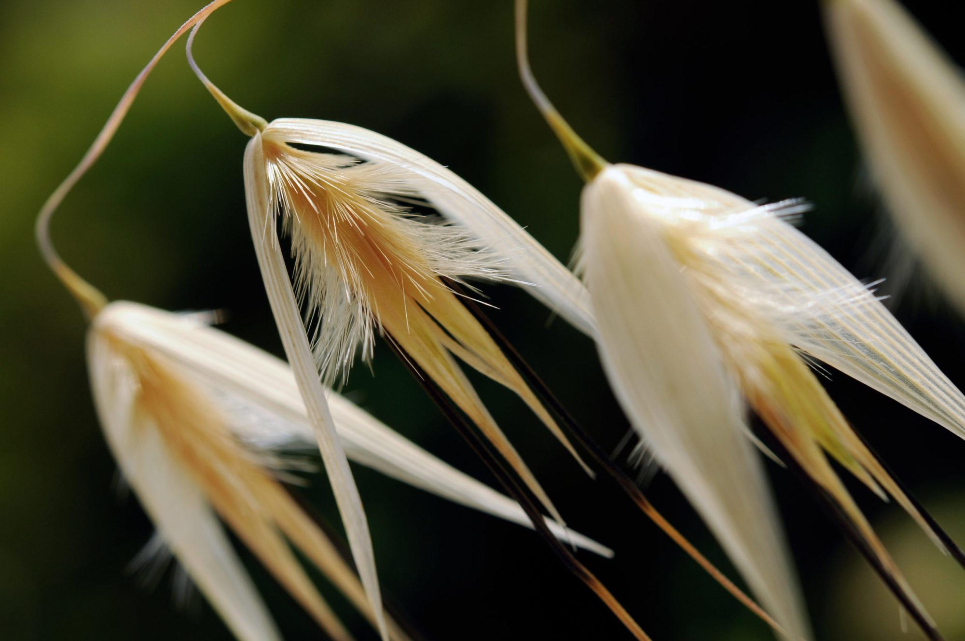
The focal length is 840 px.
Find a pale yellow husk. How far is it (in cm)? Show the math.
Location: (284, 414)
Endpoints: (111, 306), (609, 553)
Apparent span = √((609 − 111)² + (553 − 306)²) = 556 px
Physical span ≈ 2.3 cm
Distance = focal length × physical span ÷ apparent span = 840 × 2.3 ÷ 556 = 3.5 cm
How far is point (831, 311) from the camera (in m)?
0.02
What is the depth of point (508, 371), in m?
0.03
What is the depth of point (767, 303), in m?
0.02
